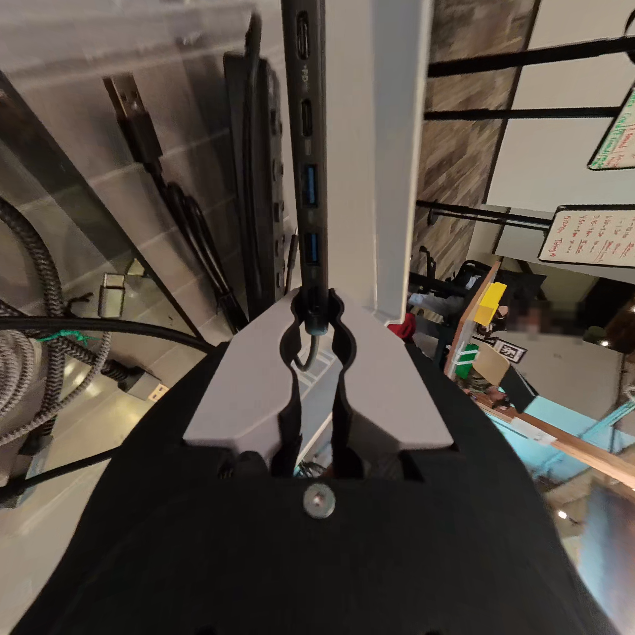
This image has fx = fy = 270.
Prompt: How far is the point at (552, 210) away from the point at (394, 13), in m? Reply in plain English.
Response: Roughly 4.65 metres in a straight line.

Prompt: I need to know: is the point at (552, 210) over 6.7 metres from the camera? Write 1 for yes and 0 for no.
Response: 0

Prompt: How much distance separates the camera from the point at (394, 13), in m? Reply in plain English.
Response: The camera is 0.11 metres from the point at (394, 13).

